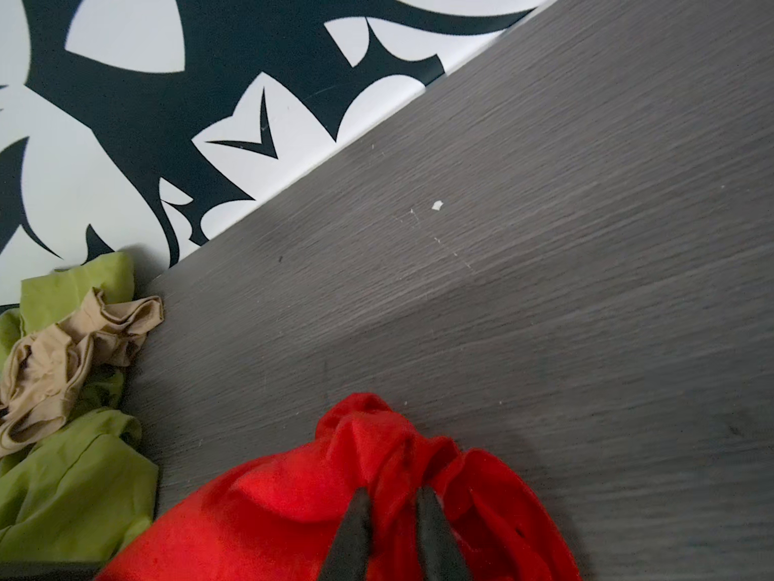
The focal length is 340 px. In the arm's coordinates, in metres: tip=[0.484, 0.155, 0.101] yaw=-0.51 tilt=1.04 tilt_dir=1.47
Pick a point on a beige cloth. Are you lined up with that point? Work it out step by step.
Beige cloth: at (101, 335)
Going straight down, the gripper lands at: (393, 502)
Offset right in the picture ≈ -0.386 m
Offset up in the picture ≈ 0.139 m
Picture right, in the arm's axes = (cos(yaw), sin(yaw)) = (cos(-0.51), sin(-0.51)) = (0.873, -0.488)
Picture up, in the arm's axes = (-sin(yaw), cos(yaw)) = (0.488, 0.873)
Move = offset right · picture right + offset up · picture up = -0.386 · (0.873, -0.488) + 0.139 · (0.488, 0.873) = (-0.269, 0.310) m
Goal = tip + move = (0.484, 0.155) + (-0.269, 0.310) = (0.215, 0.465) m
Length of the move = √((-0.269)² + 0.310²) = 0.410 m
Lined up (within 0.02 m)? 0.410 ≥ 0.02, so no
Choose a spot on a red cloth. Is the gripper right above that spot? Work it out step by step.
Red cloth: at (236, 548)
Going straight down, the gripper lands at: (393, 502)
Offset right in the picture ≈ -0.055 m
Offset up in the picture ≈ -0.012 m
Picture right, in the arm's axes = (cos(yaw), sin(yaw)) = (cos(-0.51), sin(-0.51)) = (0.873, -0.488)
Picture up, in the arm's axes = (-sin(yaw), cos(yaw)) = (0.488, 0.873)
Move = offset right · picture right + offset up · picture up = -0.055 · (0.873, -0.488) + (-0.012) · (0.488, 0.873) = (-0.054, 0.016) m
Goal = tip + move = (0.484, 0.155) + (-0.054, 0.016) = (0.430, 0.171) m
Length of the move = √((-0.054)² + 0.016²) = 0.056 m
Lined up (within 0.02 m)? 0.056 ≥ 0.02, so no
